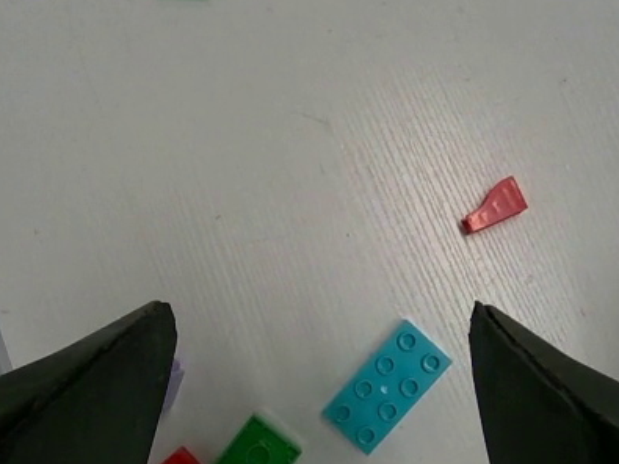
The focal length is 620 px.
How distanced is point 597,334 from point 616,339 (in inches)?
0.40

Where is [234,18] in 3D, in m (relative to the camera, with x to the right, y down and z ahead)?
(-0.042, -0.122, 0.357)

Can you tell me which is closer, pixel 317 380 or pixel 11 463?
pixel 11 463

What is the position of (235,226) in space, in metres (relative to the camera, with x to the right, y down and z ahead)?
(-0.040, -0.003, 0.340)

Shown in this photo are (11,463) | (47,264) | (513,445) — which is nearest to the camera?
(11,463)

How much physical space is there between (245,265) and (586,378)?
0.833ft

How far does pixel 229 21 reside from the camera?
357 millimetres

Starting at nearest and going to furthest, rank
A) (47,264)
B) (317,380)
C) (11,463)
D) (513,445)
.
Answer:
(11,463) < (513,445) < (317,380) < (47,264)

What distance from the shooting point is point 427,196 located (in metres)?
0.333

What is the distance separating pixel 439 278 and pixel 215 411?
0.139 m

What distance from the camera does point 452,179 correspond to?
33.4 centimetres

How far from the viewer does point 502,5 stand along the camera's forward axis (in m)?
0.345

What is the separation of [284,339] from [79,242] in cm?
12.6

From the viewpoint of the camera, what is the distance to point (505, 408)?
115 millimetres

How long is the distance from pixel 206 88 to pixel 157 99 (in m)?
0.028

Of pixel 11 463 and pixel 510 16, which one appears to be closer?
pixel 11 463

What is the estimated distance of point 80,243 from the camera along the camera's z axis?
34.6 cm

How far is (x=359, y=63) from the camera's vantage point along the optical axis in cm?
34.7

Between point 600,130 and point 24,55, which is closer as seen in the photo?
point 600,130

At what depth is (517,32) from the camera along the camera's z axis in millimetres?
342

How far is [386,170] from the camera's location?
1.107 ft

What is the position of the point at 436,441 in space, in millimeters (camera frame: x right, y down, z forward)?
(67, 110, 315)

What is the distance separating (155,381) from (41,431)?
0.169ft
